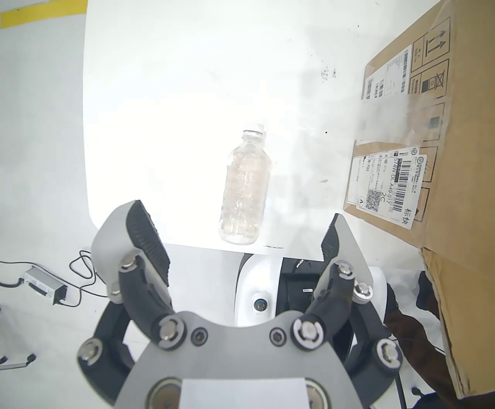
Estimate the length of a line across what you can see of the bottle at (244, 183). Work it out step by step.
True size ≈ 6.4 cm
Edge pixels: (225, 181), (267, 187)
Size in pixels = √((267 - 225)² + (187 - 181)²) = 42 px
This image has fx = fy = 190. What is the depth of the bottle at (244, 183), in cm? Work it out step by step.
Depth = focal length · true size / size in pixels = 190 · 6.4 / 42 = 29.0 cm
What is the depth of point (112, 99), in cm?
30.3
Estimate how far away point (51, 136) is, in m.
0.940
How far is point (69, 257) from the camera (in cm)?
107.3
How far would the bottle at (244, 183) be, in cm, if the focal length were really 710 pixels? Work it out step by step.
Depth = focal length · true size / size in pixels = 710 · 6.4 / 42 = 108.2 cm
